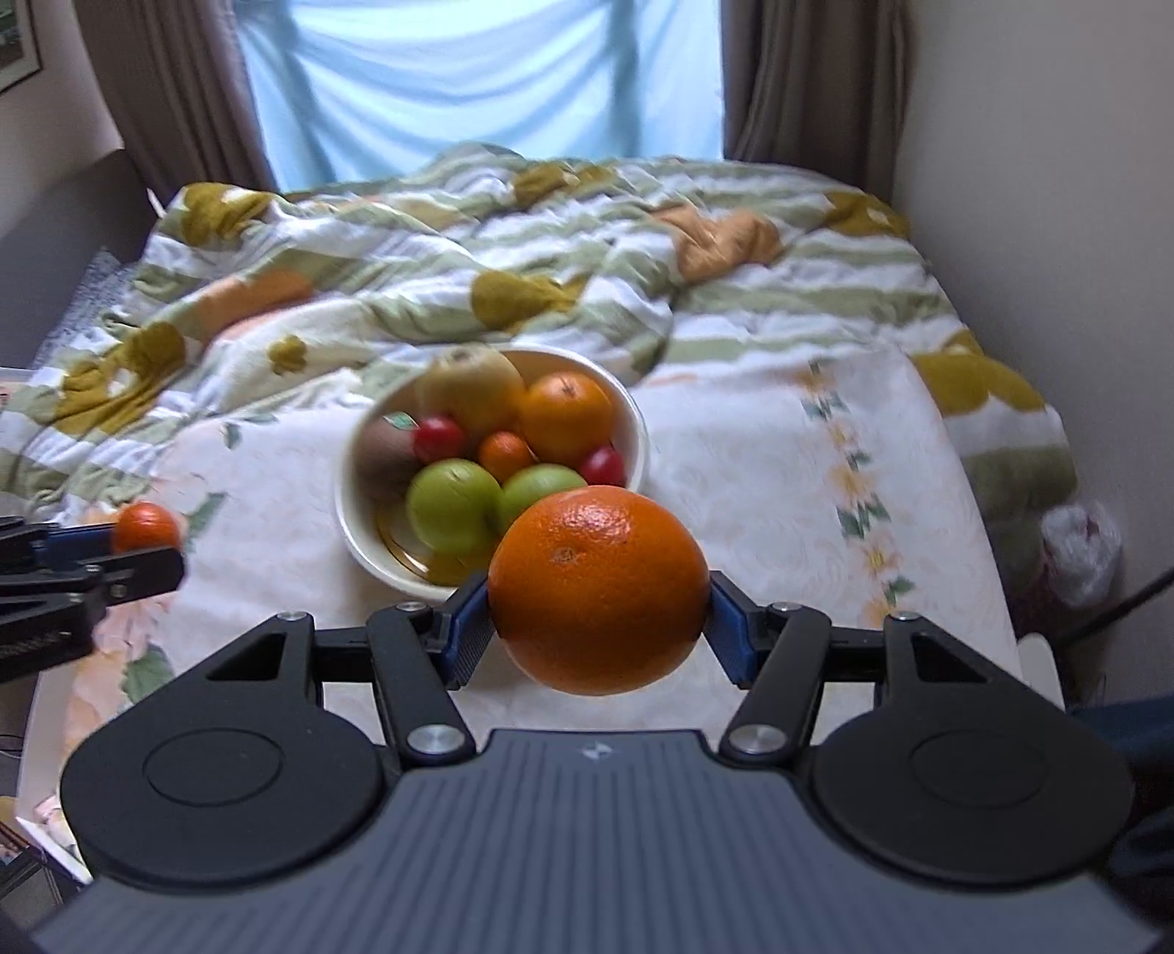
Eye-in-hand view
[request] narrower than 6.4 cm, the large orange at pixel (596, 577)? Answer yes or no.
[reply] Yes.
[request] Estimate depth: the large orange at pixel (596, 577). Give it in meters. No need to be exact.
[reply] 0.11
